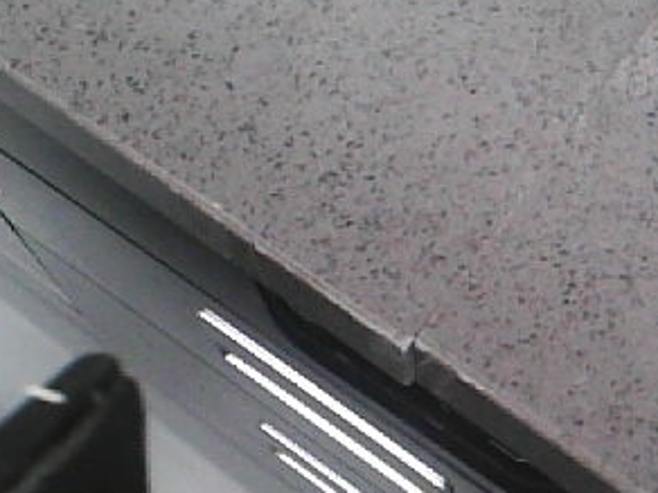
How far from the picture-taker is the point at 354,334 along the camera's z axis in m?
0.35

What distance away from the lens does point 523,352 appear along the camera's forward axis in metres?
0.33

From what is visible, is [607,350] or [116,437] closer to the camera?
[116,437]

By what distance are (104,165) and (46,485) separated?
0.30 metres

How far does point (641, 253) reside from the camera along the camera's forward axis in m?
0.34

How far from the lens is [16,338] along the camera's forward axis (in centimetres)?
123.5

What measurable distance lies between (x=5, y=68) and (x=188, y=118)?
2.56 inches

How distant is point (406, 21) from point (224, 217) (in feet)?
0.30

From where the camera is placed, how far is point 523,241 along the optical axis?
13.36 inches

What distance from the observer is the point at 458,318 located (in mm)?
331

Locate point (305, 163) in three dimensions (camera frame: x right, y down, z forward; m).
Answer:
(-0.008, -0.027, 0.356)

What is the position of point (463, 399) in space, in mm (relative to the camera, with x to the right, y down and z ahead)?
(41, 46, 339)

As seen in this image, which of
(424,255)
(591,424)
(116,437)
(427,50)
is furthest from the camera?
(427,50)

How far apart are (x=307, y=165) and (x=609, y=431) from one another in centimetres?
12.3

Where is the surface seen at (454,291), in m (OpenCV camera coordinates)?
(0.038, 0.014, 0.335)

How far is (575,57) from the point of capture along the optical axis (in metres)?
0.36

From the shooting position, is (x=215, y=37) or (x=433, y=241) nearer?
(x=433, y=241)

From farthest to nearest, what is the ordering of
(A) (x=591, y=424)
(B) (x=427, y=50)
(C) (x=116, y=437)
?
(B) (x=427, y=50) > (A) (x=591, y=424) > (C) (x=116, y=437)

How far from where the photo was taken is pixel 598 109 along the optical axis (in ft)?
1.17

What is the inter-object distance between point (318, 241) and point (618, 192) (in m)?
0.10

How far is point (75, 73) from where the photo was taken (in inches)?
14.80

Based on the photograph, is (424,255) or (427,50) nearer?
(424,255)

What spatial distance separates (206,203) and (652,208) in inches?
5.50
